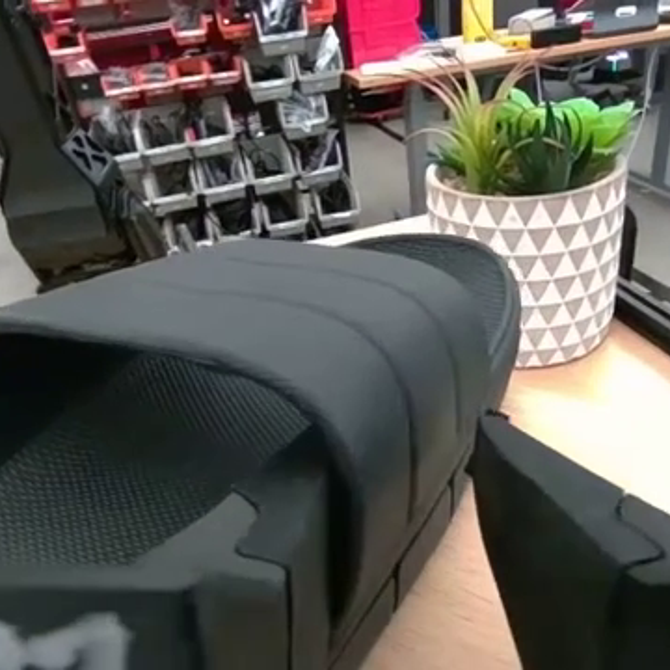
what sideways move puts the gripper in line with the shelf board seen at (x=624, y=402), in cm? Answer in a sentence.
Laterally, the shelf board seen at (x=624, y=402) lies away from the gripper tips by 16.1 centimeters right.

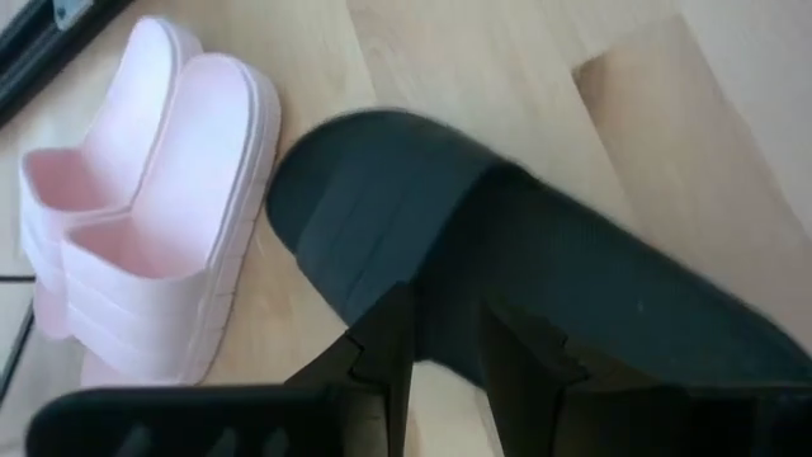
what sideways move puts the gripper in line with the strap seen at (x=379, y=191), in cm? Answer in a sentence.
Laterally, the strap seen at (x=379, y=191) lies away from the gripper tips by 2.2 centimeters left.

